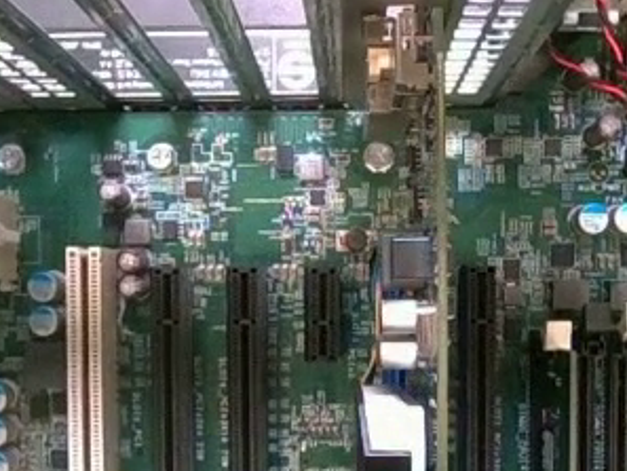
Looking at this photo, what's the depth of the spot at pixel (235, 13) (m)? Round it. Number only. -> 0.16
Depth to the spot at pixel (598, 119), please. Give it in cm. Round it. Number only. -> 21
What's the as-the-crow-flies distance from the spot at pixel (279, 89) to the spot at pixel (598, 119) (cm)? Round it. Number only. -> 8
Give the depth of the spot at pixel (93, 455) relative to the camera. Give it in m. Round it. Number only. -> 0.21
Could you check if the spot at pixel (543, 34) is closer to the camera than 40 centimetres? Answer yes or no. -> Yes
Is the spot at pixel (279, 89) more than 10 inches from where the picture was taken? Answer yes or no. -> No
